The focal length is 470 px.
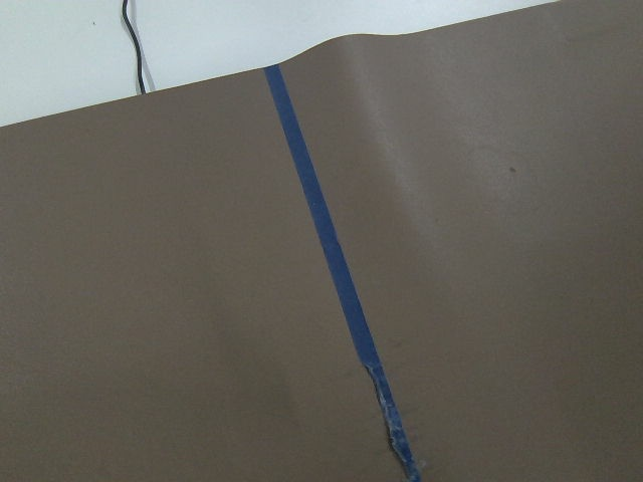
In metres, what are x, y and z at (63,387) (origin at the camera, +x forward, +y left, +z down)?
(0.234, 0.130, 0.072)

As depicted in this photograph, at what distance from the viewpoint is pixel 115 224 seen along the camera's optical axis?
26.5cm

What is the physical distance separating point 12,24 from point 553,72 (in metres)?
0.463

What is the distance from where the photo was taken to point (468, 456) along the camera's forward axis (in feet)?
0.751

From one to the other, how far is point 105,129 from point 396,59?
191 millimetres

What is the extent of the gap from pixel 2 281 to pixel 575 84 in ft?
1.209

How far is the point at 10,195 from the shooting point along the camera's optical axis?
0.269 m

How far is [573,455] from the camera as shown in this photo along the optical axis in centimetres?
23.0

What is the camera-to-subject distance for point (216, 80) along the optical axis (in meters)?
0.300

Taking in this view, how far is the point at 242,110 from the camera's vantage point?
293 millimetres

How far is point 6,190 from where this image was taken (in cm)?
26.9

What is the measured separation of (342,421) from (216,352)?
73 millimetres

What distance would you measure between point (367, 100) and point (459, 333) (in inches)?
6.07

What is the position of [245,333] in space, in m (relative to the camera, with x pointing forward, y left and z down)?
(0.246, 0.040, 0.047)

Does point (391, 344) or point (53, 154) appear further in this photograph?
point (53, 154)

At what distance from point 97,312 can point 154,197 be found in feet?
0.234

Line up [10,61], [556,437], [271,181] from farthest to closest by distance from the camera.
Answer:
1. [10,61]
2. [271,181]
3. [556,437]

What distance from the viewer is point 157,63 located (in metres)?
0.416

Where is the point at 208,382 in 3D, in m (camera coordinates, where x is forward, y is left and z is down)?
(0.237, 0.058, 0.070)

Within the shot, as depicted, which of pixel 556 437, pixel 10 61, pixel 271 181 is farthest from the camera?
pixel 10 61

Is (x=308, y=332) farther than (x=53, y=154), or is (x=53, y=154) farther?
(x=53, y=154)

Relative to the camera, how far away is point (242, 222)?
26.8 centimetres

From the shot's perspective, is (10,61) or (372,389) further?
(10,61)
